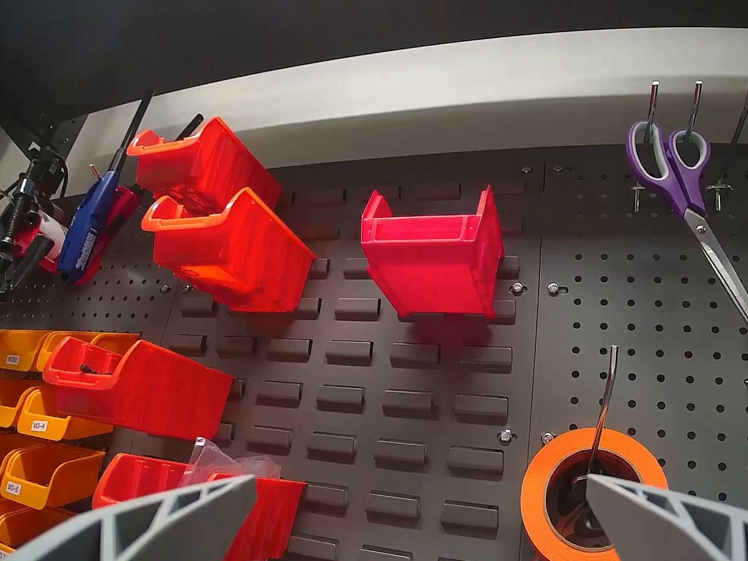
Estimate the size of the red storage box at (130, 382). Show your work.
Real size: about 17.4 cm
Edges: (47, 364), (224, 404)
Size in pixels = sqrt((224 - 47)^2 + (404 - 364)^2) = 181 px
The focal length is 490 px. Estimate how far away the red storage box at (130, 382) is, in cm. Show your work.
Depth = focal length * real size / size in pixels = 490 * 17.4 / 181 = 47.1 cm
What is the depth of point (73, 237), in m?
0.52
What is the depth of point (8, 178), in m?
1.08
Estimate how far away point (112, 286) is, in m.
0.66
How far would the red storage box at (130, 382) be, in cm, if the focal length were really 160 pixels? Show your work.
Depth = focal length * real size / size in pixels = 160 * 17.4 / 181 = 15.4 cm
